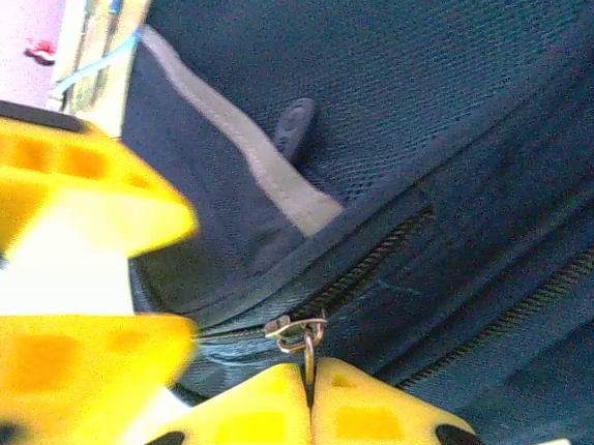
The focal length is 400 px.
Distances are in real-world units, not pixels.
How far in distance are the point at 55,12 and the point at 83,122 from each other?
0.644m

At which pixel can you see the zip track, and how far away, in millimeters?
[381,261], 103 millimeters

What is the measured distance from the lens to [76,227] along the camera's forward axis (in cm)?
11.0

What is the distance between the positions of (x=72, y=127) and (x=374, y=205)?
0.083 meters

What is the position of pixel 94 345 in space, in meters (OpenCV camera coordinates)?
(-0.040, 0.024, 0.079)

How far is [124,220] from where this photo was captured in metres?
0.111

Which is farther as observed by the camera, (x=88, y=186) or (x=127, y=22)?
(x=127, y=22)

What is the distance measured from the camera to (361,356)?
0.371ft

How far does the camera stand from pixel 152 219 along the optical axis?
112mm

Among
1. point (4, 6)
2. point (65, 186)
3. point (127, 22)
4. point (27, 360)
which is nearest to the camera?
point (27, 360)

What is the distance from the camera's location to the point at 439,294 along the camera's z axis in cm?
10.6

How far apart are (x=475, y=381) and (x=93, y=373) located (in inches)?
3.78

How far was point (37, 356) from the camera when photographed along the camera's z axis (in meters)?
0.074

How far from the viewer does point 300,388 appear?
0.253 feet

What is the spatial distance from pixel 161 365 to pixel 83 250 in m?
0.054

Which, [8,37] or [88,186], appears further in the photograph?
[8,37]

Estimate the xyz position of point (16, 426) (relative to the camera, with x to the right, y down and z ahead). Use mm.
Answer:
(-49, 35, 69)

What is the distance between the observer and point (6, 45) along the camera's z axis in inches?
22.32
